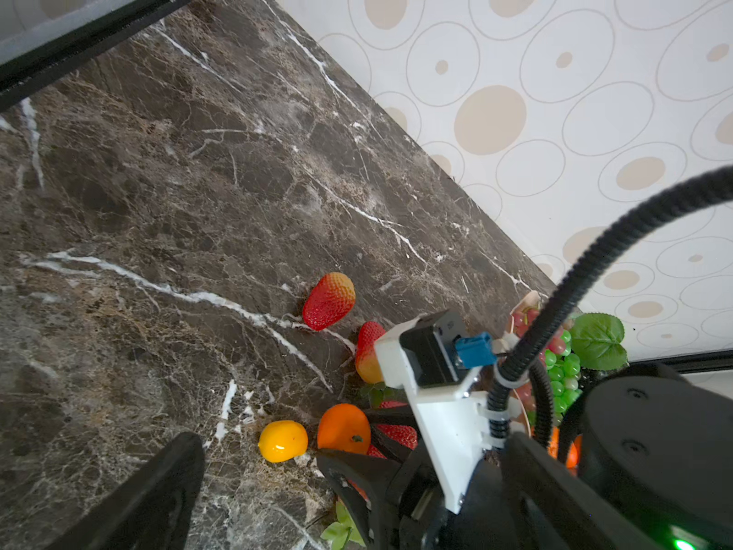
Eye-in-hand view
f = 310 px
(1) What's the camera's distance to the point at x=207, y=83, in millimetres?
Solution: I'd say 311 millimetres.
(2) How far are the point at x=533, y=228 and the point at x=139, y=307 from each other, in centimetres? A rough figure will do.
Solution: Straight line: 66 centimetres.
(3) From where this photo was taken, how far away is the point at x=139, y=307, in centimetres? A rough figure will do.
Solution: That's 21 centimetres.
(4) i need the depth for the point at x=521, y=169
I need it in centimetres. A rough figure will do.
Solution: 55 centimetres or so.
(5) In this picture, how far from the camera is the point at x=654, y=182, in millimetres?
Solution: The depth is 517 millimetres.
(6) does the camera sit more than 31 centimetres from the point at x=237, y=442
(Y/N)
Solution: N
